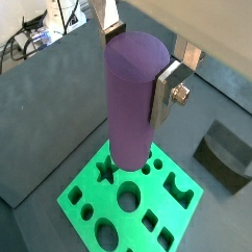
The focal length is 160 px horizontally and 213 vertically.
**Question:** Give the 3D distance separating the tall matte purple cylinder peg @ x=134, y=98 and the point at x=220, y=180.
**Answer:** 0.406 m

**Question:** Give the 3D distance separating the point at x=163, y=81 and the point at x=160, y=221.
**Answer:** 0.286 m

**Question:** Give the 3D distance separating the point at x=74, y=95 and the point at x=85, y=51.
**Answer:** 0.099 m

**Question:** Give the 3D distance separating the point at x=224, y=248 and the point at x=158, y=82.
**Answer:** 0.387 m

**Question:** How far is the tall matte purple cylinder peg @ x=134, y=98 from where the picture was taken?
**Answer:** 0.116 m

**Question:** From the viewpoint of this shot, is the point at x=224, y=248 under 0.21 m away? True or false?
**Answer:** false

